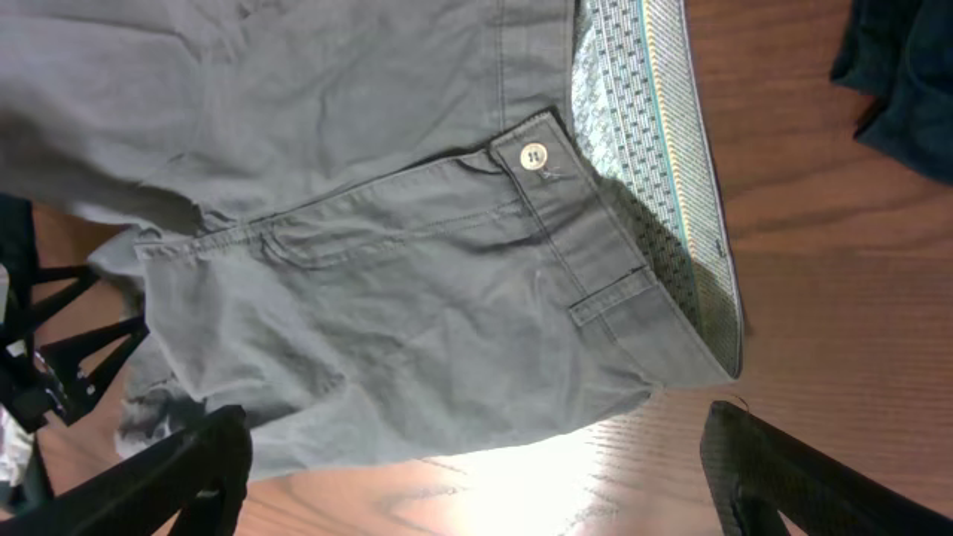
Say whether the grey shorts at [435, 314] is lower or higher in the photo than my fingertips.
higher
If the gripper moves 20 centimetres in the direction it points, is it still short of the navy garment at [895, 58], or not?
no
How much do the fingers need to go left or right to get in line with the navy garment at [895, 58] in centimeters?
right by 18.3
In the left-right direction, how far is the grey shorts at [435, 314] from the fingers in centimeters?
left by 2.5
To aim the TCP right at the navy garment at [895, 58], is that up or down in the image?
up
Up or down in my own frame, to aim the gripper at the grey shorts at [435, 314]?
down
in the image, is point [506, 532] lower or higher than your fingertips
lower
